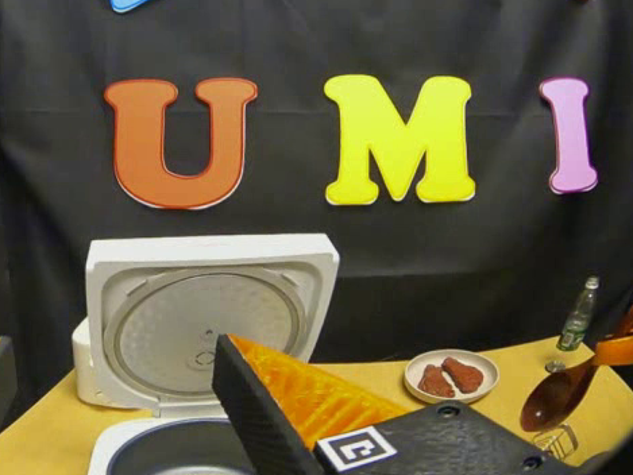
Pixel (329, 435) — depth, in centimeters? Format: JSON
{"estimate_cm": 10.0}
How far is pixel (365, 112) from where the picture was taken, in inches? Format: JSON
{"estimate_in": 35.4}
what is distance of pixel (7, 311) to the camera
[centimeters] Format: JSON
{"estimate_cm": 82.1}
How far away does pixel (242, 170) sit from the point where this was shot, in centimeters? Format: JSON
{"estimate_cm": 88.8}
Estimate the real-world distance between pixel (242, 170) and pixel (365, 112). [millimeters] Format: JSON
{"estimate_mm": 302}
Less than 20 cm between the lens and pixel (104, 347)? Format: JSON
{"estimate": false}
